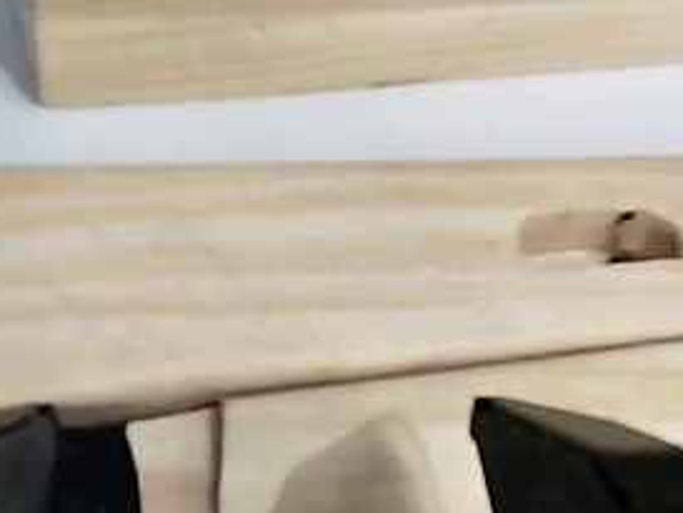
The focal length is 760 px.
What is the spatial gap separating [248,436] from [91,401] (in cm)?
2.2

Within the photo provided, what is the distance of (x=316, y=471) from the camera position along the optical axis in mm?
102

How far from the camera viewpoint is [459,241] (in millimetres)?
130

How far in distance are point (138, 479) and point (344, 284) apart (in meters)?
0.043

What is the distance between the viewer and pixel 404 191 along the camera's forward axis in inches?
5.16

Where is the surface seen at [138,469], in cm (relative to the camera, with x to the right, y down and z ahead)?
(-2.7, 2.8, 9.7)

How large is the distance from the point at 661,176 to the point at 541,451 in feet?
0.282

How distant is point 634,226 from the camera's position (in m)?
0.147

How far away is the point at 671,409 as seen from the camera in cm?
12.7

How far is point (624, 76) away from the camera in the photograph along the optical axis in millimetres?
201

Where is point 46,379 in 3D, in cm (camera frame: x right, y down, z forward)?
(-3.8, 1.5, 9.4)

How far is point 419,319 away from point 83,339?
0.165ft

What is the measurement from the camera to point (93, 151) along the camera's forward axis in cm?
13.6

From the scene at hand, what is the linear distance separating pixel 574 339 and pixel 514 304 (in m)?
0.011

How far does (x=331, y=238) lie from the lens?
121 millimetres

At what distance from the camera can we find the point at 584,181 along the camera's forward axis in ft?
0.478

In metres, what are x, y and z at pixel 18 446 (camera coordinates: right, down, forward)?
(-0.038, 0.022, 0.083)

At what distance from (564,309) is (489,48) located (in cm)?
6.8
